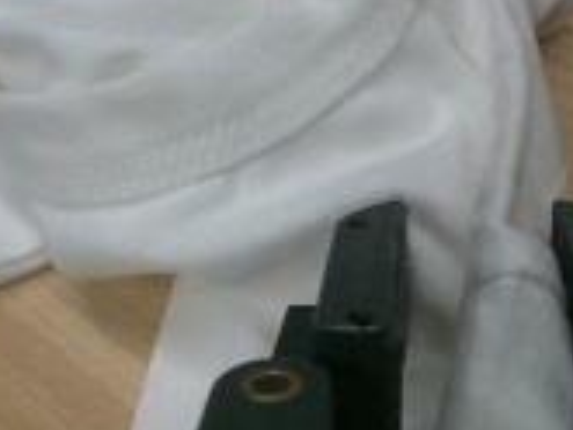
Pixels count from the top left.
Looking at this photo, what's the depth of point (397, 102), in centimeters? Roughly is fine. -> Point (397, 102) sits about 11 centimeters away.
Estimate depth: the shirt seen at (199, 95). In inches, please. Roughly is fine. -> That's 4 inches.
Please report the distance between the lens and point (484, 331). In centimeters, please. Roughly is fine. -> Point (484, 331) sits about 9 centimeters away.
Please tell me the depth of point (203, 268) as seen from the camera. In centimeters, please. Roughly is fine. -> 11 centimeters or so.
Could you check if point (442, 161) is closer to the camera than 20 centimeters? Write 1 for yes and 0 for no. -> 1
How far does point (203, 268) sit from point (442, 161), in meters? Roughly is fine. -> roughly 0.04 meters
